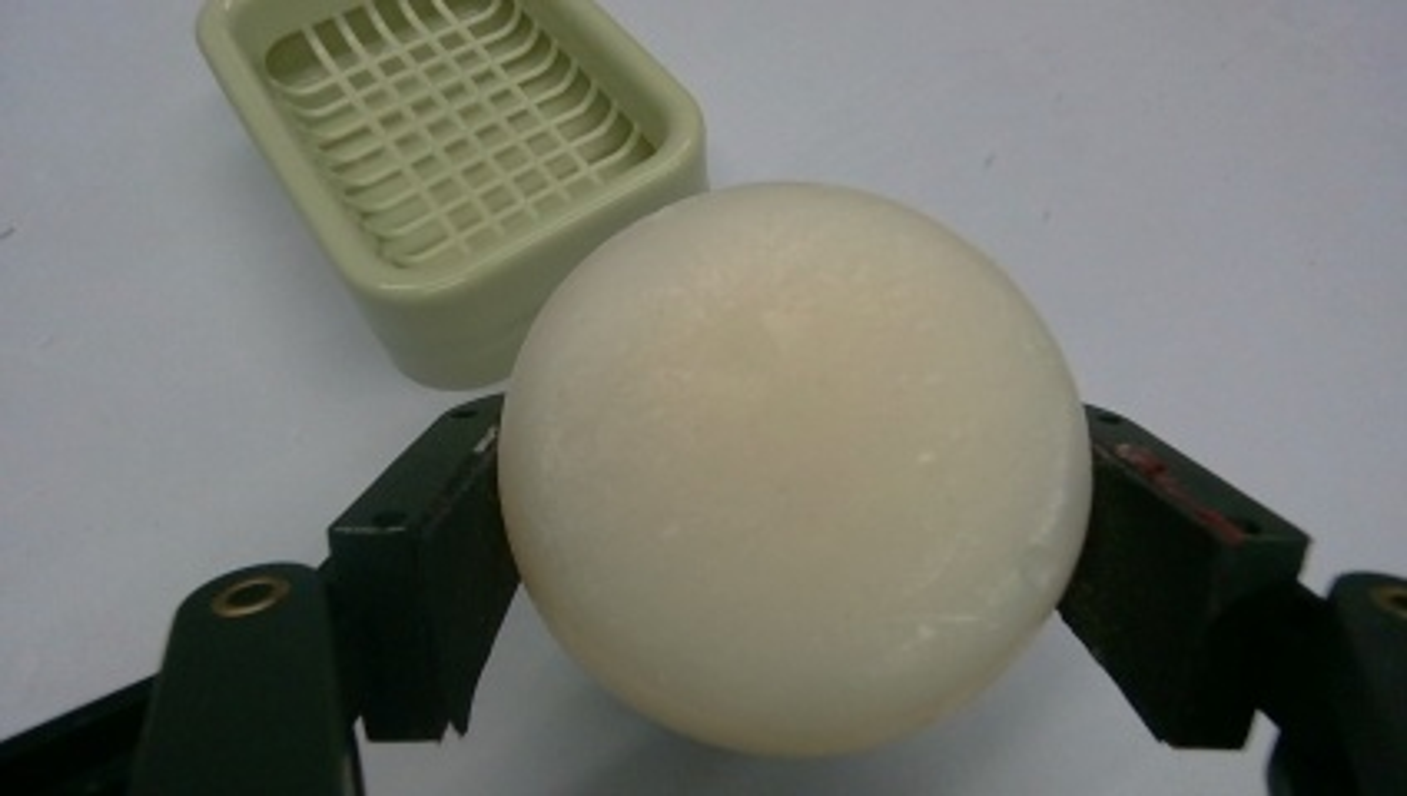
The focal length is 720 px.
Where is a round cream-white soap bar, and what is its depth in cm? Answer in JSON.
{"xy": [794, 452], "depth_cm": 7.0}
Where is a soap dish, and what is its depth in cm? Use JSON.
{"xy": [476, 131], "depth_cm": 17.7}
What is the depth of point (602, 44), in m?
0.171
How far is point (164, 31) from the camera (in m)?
0.219
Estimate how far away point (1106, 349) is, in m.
0.167
